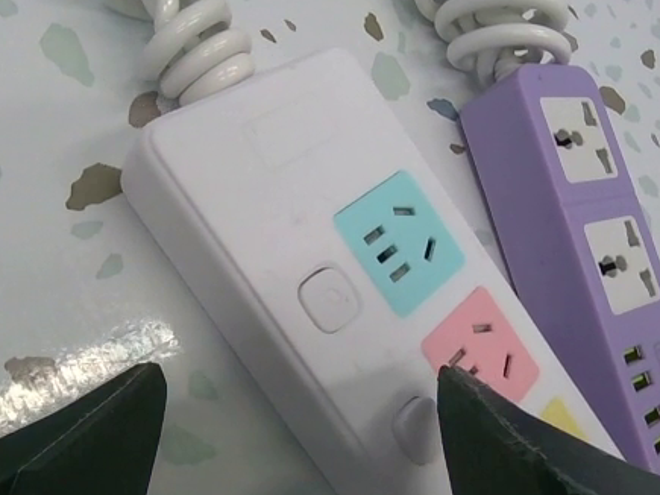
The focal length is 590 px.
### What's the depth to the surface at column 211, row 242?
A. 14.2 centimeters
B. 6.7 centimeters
A

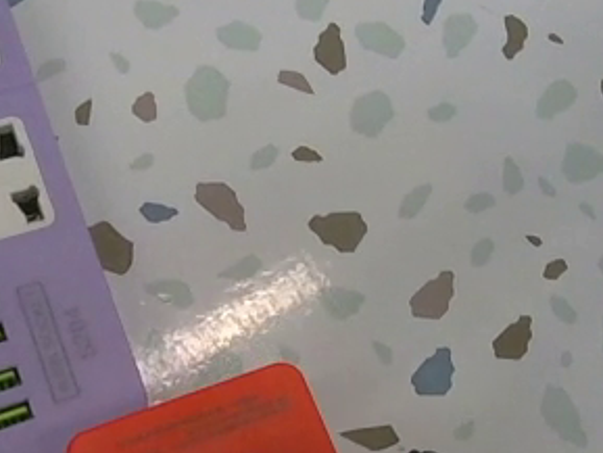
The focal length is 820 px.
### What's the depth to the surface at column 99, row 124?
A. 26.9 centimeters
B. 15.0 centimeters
A

